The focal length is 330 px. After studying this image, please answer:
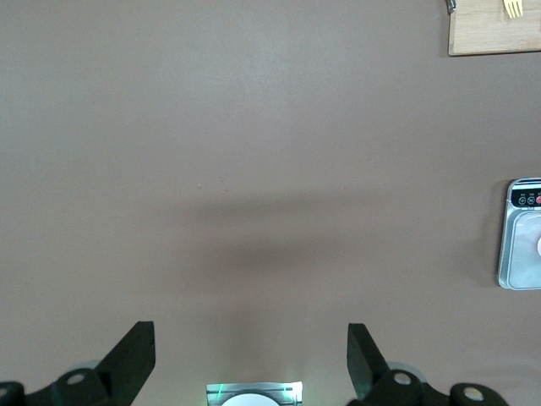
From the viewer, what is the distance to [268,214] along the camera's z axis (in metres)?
0.571

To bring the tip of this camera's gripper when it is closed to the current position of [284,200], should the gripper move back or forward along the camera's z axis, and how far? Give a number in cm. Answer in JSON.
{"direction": "forward", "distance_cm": 40.1}

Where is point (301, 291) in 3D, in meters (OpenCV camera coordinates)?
(0.052, 0.157, 0.608)

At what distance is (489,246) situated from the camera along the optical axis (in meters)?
0.587

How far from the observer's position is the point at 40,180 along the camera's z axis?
556 mm

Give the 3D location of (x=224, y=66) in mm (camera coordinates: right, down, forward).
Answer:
(-77, -220, 513)

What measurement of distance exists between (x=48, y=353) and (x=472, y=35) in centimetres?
94.0

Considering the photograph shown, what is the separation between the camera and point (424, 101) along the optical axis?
52.6 centimetres

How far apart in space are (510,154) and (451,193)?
0.369 feet

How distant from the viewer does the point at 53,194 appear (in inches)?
22.11

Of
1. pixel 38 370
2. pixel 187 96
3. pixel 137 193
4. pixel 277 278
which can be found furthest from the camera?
pixel 38 370

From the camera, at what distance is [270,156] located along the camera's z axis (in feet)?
1.796

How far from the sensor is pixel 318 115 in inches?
20.92

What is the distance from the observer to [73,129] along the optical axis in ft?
1.757

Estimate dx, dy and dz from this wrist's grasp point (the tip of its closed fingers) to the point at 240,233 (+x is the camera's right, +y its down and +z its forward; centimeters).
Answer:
(-4.7, -1.6, 41.5)

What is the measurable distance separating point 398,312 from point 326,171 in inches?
12.07

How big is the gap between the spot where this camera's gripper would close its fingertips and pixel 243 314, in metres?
0.478

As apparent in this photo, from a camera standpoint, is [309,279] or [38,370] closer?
[309,279]

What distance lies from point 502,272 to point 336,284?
0.292m

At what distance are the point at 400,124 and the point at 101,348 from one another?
693 millimetres

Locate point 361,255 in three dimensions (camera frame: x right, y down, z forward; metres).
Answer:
(0.159, 0.089, 0.591)

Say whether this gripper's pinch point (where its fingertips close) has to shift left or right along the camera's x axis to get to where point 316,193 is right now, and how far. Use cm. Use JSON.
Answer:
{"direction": "right", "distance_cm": 8.5}

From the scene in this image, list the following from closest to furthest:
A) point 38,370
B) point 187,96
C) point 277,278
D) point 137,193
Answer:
1. point 187,96
2. point 137,193
3. point 277,278
4. point 38,370

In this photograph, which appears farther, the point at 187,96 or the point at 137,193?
the point at 137,193

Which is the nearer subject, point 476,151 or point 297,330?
point 476,151

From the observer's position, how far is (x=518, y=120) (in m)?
0.534

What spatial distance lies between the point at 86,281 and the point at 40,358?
0.202 m
